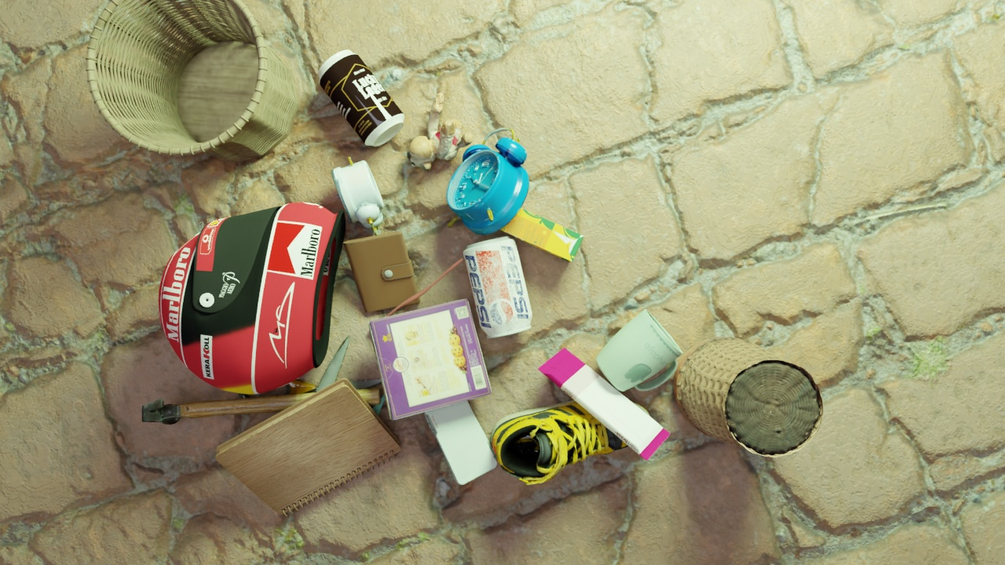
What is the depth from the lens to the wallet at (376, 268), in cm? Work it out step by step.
Edges: (371, 235), (392, 308)
Physical size across the line of sight ≈ 11.1 cm
Size in the image = √((392 - 371)² + (308 - 235)²) = 76 px
Focal length ≈ 720 px
Depth = focal length · physical size / size in the image = 720 · 11.1 / 76 = 105.2 cm
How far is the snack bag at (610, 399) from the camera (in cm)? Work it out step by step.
Edges: (551, 357), (658, 448)
Physical size across the line of sight ≈ 19.9 cm
Size in the image = √((658 - 551)² + (448 - 357)²) = 140 px
Depth = focal length · physical size / size in the image = 720 · 19.9 / 140 = 102.3 cm
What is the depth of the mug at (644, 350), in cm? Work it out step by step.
Edges: (610, 383), (669, 333)
Physical size across the line of sight ≈ 11.1 cm
Size in the image = √((669 - 610)² + (383 - 333)²) = 77 px
Depth = focal length · physical size / size in the image = 720 · 11.1 / 77 = 103.8 cm
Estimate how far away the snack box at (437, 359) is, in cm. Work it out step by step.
Edges: (379, 370), (480, 346)
Physical size across the line of sight ≈ 14.8 cm
Size in the image = √((480 - 379)² + (370 - 346)²) = 104 px
Depth = focal length · physical size / size in the image = 720 · 14.8 / 104 = 102.5 cm
